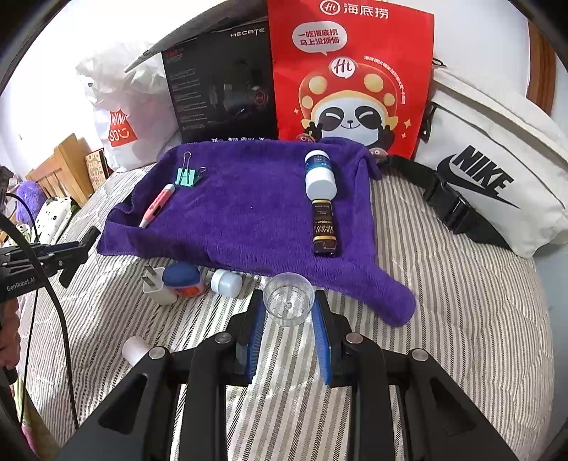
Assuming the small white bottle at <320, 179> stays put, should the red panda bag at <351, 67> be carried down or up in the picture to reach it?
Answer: down
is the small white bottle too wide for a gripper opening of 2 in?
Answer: no
